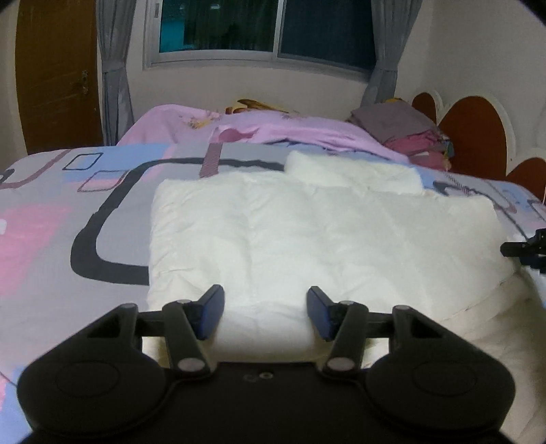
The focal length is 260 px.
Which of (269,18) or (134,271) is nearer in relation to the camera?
(134,271)

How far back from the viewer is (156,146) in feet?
1.392

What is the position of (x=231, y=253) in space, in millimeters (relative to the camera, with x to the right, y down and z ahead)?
(-25, 16, 175)

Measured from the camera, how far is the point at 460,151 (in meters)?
1.200

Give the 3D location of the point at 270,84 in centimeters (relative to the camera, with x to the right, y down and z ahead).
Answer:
(1.9, -97.4, 150.3)

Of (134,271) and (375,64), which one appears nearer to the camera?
(134,271)

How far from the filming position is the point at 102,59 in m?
1.041

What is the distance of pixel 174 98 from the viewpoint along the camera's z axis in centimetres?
143.9

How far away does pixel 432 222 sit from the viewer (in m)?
0.230

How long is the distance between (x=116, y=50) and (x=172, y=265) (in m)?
1.656

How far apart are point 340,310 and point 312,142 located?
559 millimetres

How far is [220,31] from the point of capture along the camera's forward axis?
1.265 meters

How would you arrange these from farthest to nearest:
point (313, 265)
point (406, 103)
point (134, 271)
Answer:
point (406, 103), point (134, 271), point (313, 265)

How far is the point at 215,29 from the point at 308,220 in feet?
5.593

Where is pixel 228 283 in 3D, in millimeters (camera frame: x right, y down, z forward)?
(-25, 34, 157)

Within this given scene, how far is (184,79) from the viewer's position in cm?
138.1

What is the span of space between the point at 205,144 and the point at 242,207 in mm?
281

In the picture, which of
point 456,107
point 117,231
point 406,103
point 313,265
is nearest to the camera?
point 313,265

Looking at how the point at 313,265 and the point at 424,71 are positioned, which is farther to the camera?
the point at 424,71

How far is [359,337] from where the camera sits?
0.243ft

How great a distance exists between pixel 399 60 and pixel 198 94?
4.988ft

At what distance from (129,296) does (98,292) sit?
32mm

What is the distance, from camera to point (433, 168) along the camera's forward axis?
45.76 inches
